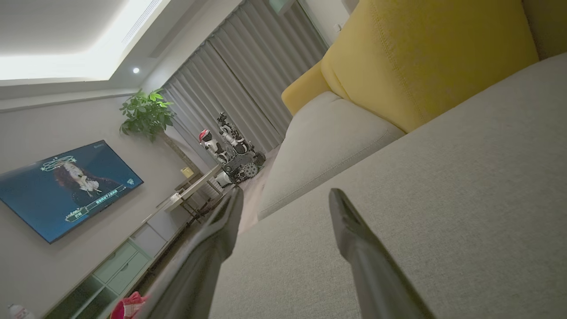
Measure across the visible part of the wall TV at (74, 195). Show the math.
True span ≈ 74.1 cm
Opposite edges: (50, 157), (89, 218)
Apparent span = √((89 - 50)² + (218 - 157)²) = 72 px
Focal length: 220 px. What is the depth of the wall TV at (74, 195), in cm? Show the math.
Distance from the camera = focal length · true span / apparent span = 220 · 74.1 / 72 = 226.4 cm
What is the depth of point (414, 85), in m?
0.518
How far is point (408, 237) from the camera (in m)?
0.240
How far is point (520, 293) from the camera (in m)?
0.149
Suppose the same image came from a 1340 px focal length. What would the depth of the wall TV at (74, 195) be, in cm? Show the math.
Distance from the camera = focal length · true span / apparent span = 1340 · 74.1 / 72 = 1379.1 cm
